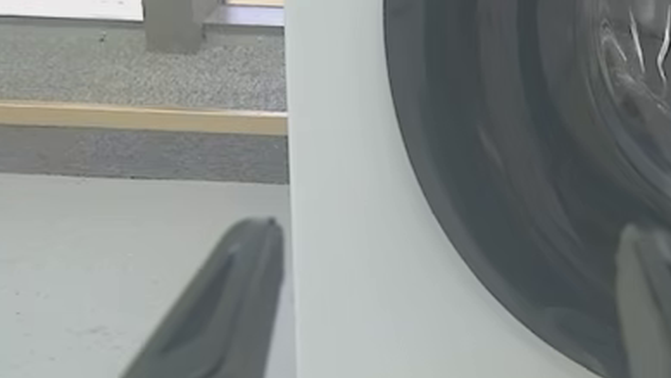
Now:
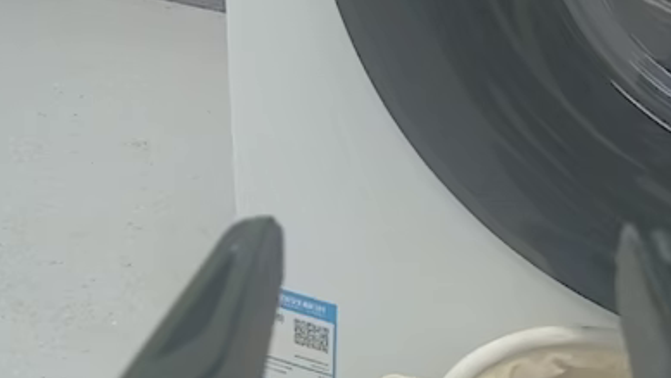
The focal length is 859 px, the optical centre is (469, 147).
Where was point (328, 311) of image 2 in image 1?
out of view
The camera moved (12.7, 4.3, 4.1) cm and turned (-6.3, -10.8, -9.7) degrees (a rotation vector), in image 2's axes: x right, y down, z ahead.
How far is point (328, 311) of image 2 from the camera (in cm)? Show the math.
Match in image 1: out of view, so can't triangulate
Depth by eye ≈ 57.5 cm
